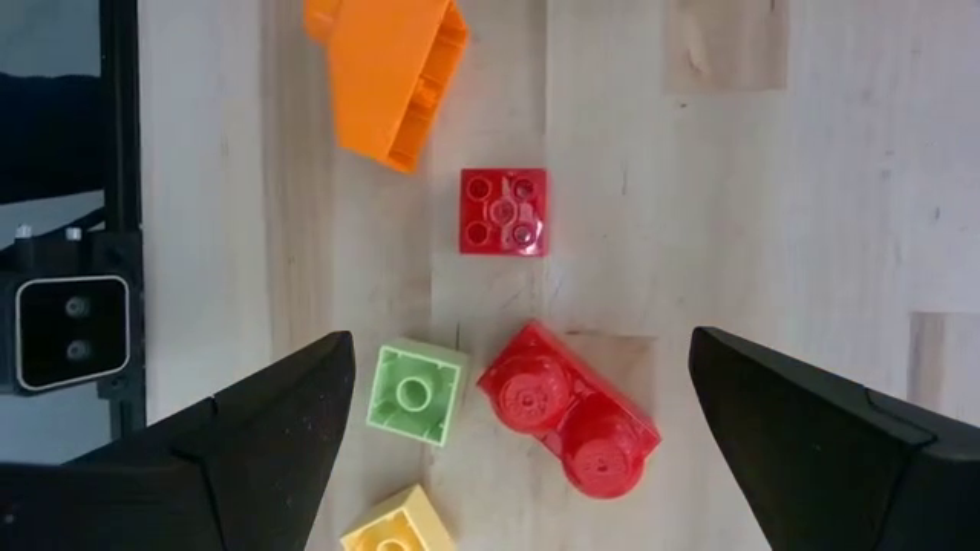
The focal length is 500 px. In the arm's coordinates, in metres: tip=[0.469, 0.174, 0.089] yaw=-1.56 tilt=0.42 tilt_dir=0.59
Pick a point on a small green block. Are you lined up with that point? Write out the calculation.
Small green block: pixel (420, 368)
Spot straight below the gripper: (569, 317)
Offset right in the picture ≈ -0.053 m
Offset up in the picture ≈ -0.018 m
Picture right, in the arm's axes = (cos(yaw), sin(yaw)) = (cos(-1.56), sin(-1.56)) = (0.011, -1.000)
Picture up, in the arm's axes = (-sin(yaw), cos(yaw)) = (1.000, 0.011)
Move = offset right * picture right + offset up * picture up = -0.053 * (0.011, -1.000) + (-0.018) * (1.000, 0.011) = (-0.019, 0.053) m
Target = tip + move = (0.469, 0.174) + (-0.019, 0.053) = (0.450, 0.227) m
Length of the move = sqrt((-0.019)^2 + 0.053^2) = 0.056 m
Lined up (within 0.02 m)? 0.056 >= 0.02, so no
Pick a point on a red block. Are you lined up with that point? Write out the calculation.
Red block: pixel (559, 404)
Spot straight below the gripper: (569, 317)
Offset right in the picture ≈ 0.000 m
Offset up in the picture ≈ -0.026 m
Picture right, in the arm's axes = (cos(yaw), sin(yaw)) = (cos(-1.56), sin(-1.56)) = (0.011, -1.000)
Picture up, in the arm's axes = (-sin(yaw), cos(yaw)) = (1.000, 0.011)
Move = offset right * picture right + offset up * picture up = 0.000 * (0.011, -1.000) + (-0.026) * (1.000, 0.011) = (-0.026, 0.000) m
Target = tip + move = (0.469, 0.174) + (-0.026, 0.000) = (0.443, 0.174) m
Length of the move = sqrt((-0.026)^2 + 0.000^2) = 0.026 m
Lined up (within 0.02 m)? 0.026 >= 0.02, so no
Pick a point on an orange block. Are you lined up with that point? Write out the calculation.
Orange block: pixel (392, 40)
Spot straight below the gripper: (569, 317)
Offset right in the picture ≈ -0.057 m
Offset up in the picture ≈ 0.099 m
Picture right, in the arm's axes = (cos(yaw), sin(yaw)) = (cos(-1.56), sin(-1.56)) = (0.011, -1.000)
Picture up, in the arm's axes = (-sin(yaw), cos(yaw)) = (1.000, 0.011)
Move = offset right * picture right + offset up * picture up = -0.057 * (0.011, -1.000) + 0.099 * (1.000, 0.011) = (0.098, 0.058) m
Target = tip + move = (0.469, 0.174) + (0.098, 0.058) = (0.567, 0.232) m
Length of the move = sqrt(0.098^2 + 0.058^2) = 0.114 m
Lined up (within 0.02 m)? 0.114 >= 0.02, so no
